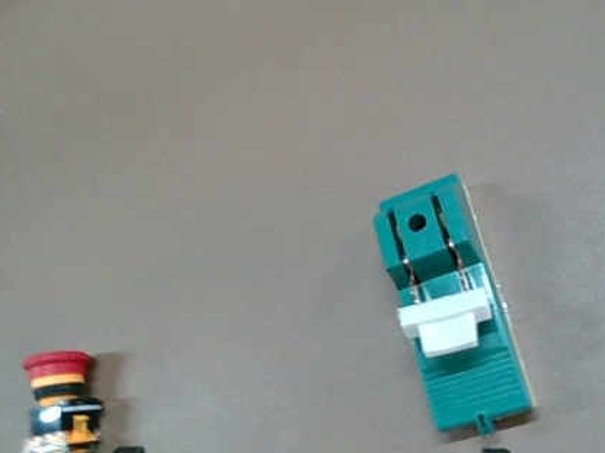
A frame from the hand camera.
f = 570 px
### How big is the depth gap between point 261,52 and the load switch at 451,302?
17.0 centimetres.

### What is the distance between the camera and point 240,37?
41.2 centimetres.

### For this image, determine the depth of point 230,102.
39.7 centimetres.

